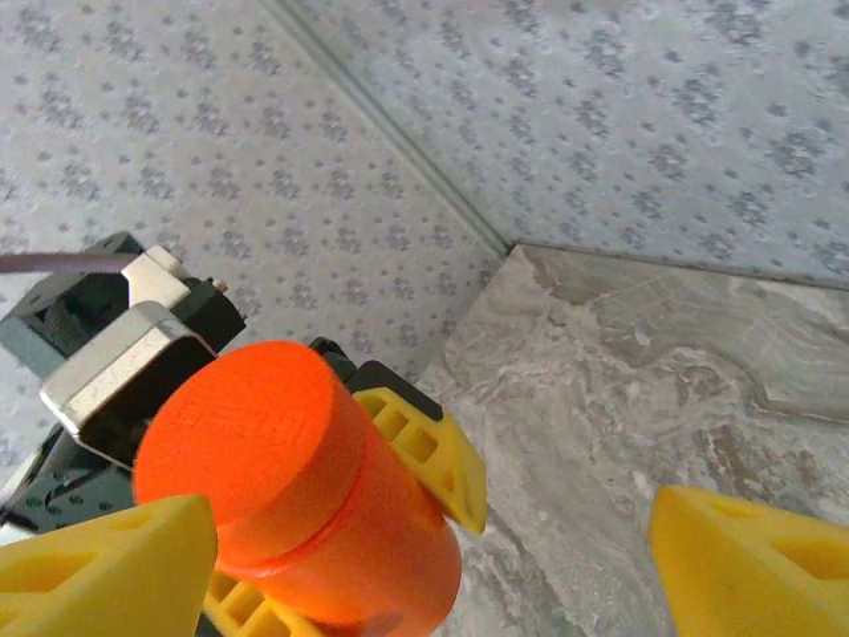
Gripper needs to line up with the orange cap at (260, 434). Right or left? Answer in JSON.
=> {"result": "left"}
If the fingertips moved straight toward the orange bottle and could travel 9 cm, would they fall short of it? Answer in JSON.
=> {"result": false}
